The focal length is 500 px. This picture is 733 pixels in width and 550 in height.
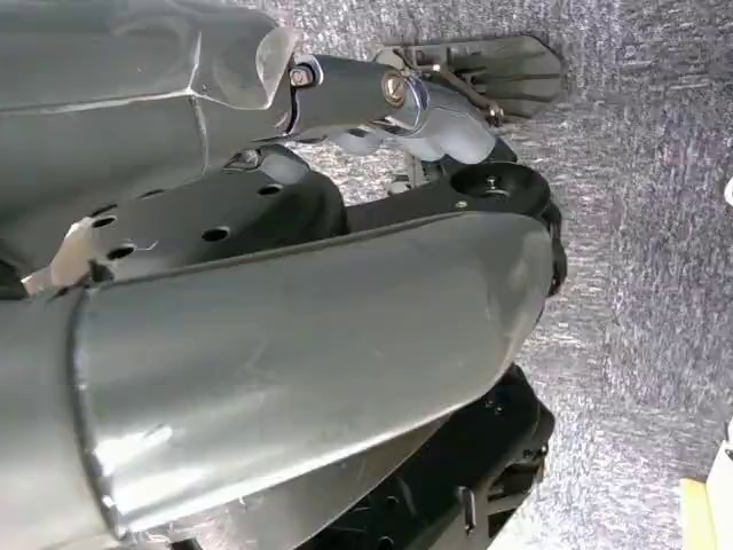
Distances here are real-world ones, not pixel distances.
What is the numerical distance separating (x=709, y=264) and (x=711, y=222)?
0.058m

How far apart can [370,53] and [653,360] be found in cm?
59.4

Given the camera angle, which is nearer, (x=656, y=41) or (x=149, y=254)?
(x=149, y=254)

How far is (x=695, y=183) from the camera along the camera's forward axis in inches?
22.96

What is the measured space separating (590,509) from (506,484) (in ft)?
2.557

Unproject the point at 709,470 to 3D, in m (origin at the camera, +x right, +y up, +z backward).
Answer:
(0.551, -0.315, -0.803)

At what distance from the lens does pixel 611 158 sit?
0.605m

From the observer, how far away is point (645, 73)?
54.4cm

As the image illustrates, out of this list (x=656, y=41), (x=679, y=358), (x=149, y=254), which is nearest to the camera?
(x=149, y=254)

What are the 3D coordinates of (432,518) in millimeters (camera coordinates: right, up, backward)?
(40, -147, -300)

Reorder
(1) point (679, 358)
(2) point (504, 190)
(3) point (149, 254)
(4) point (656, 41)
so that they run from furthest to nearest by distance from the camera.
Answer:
(1) point (679, 358) > (4) point (656, 41) > (2) point (504, 190) > (3) point (149, 254)

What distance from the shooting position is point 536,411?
1.196 ft

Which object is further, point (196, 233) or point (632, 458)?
point (632, 458)

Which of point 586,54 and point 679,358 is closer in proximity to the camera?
point 586,54

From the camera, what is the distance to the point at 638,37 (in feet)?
1.736

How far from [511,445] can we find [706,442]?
0.624 meters

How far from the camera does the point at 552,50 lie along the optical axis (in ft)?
1.853

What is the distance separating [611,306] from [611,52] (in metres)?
0.343

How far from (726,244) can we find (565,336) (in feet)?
0.819

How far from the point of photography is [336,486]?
0.686 ft

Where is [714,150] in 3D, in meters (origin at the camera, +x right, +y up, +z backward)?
(0.386, 0.138, -0.557)

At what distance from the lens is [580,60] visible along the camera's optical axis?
0.562 metres

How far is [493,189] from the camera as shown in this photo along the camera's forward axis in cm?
30.1
